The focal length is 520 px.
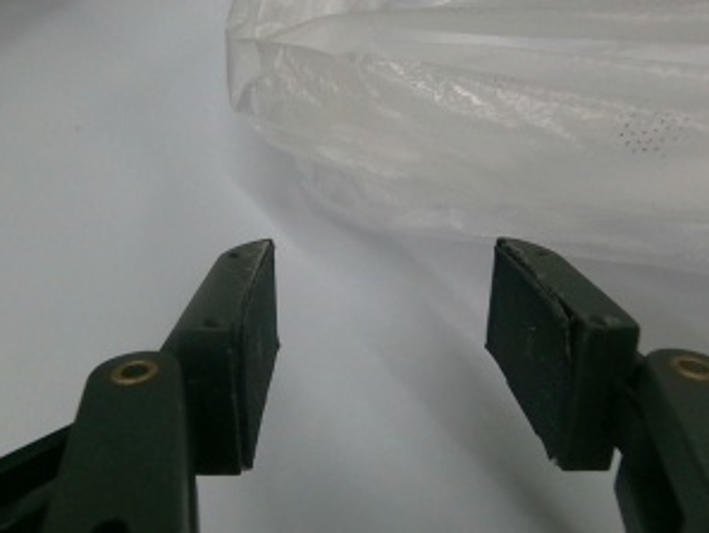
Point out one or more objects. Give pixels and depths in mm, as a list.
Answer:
- bag [593, 111]: 96 mm

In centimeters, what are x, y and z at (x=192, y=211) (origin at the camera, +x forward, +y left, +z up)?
(18.4, 5.8, 2.0)

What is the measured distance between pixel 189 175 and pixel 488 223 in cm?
11.1

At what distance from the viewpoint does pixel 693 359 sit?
0.233 ft

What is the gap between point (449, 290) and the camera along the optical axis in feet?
0.47

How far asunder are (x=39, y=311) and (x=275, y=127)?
10.8cm

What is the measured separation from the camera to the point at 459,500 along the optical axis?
118 mm

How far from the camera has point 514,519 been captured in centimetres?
11.3

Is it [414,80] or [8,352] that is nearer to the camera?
[414,80]

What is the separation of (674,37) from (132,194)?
197mm

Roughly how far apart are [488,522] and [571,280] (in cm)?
6.2

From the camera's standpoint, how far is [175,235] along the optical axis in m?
0.18

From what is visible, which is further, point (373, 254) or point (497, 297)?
point (373, 254)

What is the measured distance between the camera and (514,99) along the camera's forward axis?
0.10 meters

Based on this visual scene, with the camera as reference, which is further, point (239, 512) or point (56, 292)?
point (56, 292)

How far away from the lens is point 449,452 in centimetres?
12.3

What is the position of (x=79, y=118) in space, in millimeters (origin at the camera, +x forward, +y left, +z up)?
(231, 123, 66)

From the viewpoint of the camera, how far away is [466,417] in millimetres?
127
